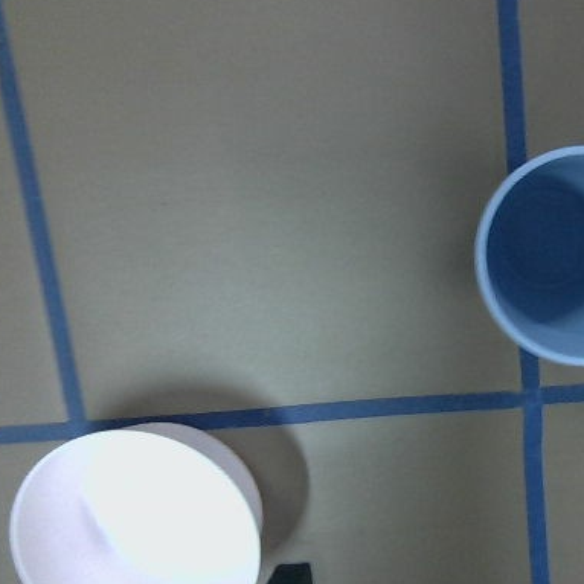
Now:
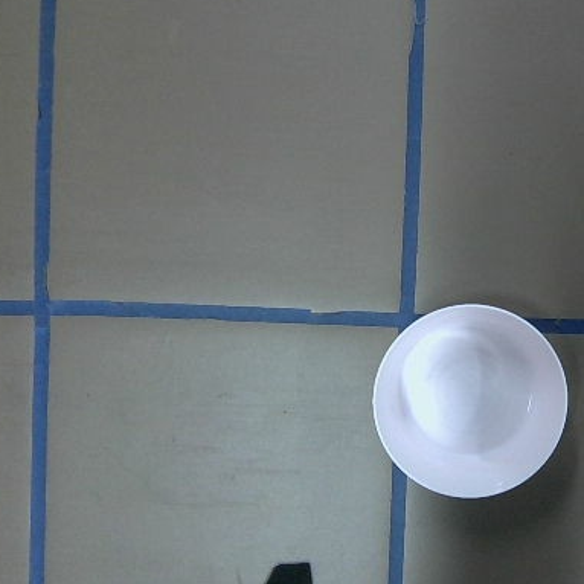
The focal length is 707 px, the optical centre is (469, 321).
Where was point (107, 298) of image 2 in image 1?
out of view
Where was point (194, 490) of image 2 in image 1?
out of view
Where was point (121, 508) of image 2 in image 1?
out of view
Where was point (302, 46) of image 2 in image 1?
out of view
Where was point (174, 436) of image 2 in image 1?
out of view
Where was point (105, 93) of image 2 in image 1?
out of view
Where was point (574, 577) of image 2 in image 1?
out of view
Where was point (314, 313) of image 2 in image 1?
out of view
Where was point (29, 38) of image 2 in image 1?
out of view
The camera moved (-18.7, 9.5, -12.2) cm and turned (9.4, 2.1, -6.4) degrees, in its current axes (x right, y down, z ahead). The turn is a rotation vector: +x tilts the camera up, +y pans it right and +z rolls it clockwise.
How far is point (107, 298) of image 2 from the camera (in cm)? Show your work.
Same point in image 1: out of view, so can't triangulate
Depth ~ 46.9 cm
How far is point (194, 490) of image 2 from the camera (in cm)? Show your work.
Same point in image 1: out of view, so can't triangulate
Depth ~ 47.6 cm
